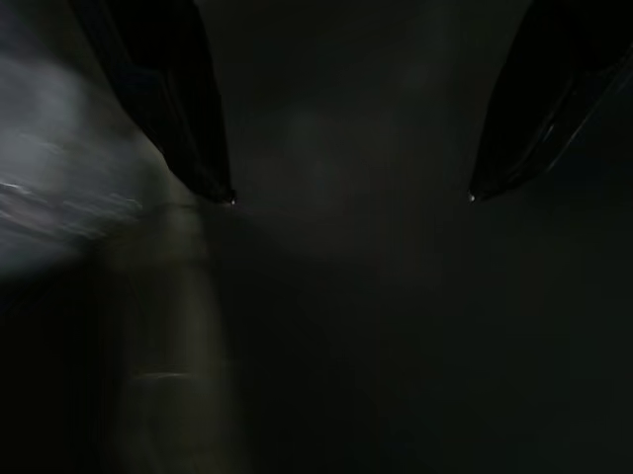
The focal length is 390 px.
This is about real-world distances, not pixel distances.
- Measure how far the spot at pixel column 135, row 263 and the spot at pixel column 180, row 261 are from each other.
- 4.1 inches
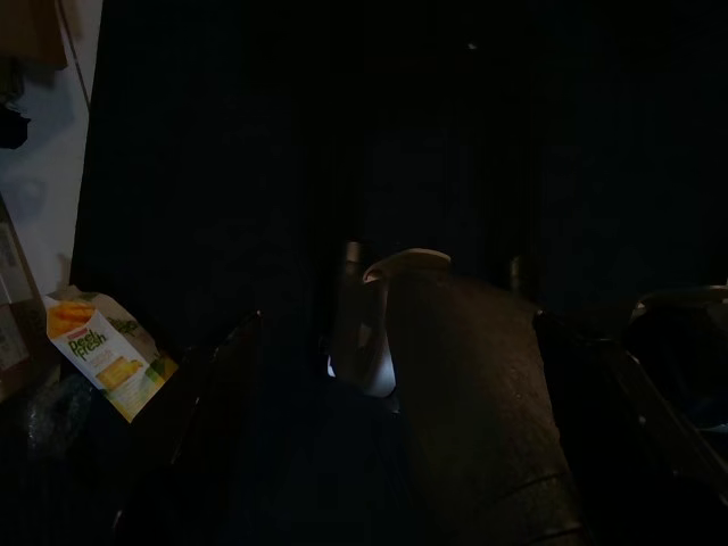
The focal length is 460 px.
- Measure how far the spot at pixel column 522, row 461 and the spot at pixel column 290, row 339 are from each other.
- 21.2 inches
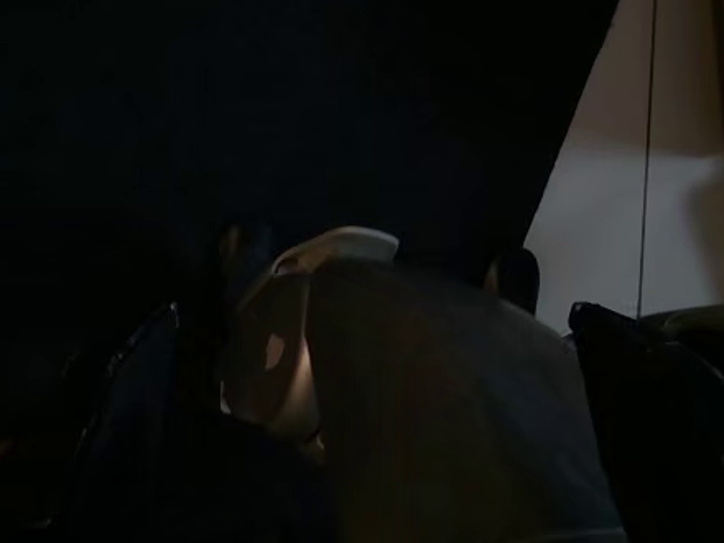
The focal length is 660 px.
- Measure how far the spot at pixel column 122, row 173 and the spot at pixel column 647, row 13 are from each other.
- 23.4 inches
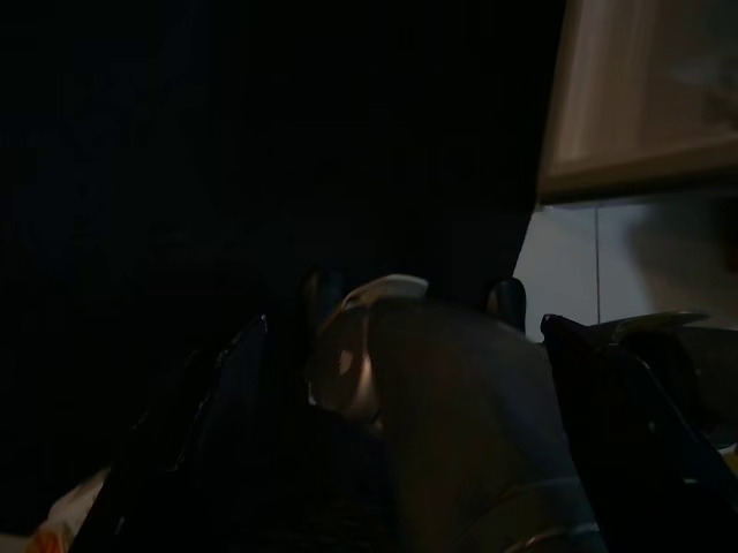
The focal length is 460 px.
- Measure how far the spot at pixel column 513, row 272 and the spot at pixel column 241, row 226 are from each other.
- 16.1 inches
